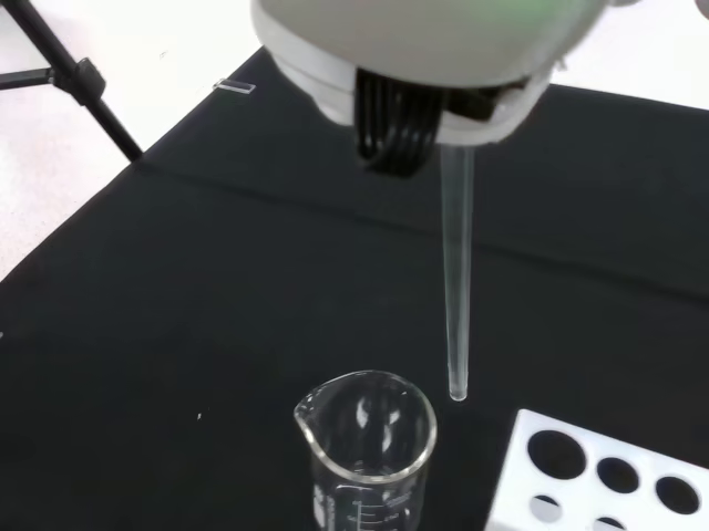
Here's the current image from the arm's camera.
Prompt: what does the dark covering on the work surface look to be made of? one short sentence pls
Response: It looks like black fabric.

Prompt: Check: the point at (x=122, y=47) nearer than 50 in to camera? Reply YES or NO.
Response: NO

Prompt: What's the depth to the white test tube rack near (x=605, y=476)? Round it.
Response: roughly 14 in

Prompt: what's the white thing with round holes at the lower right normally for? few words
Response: Holding tubes upright

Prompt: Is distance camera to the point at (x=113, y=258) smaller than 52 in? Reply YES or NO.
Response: YES

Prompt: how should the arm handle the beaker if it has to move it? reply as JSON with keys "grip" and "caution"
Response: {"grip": "hold the sides gently and keep it upright", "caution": "it can crack or chip, so don't squeeze hard or knock the rim"}

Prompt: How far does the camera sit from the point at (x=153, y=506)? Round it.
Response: roughly 16 in

